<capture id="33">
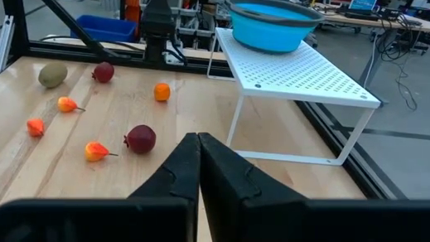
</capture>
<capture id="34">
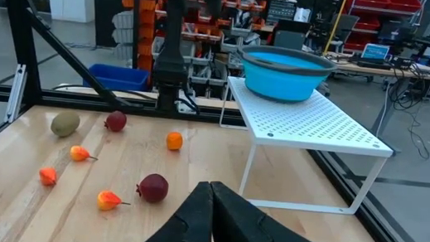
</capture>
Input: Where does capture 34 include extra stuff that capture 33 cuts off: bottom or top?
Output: top
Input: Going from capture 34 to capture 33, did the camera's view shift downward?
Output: yes
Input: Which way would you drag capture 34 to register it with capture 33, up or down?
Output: up
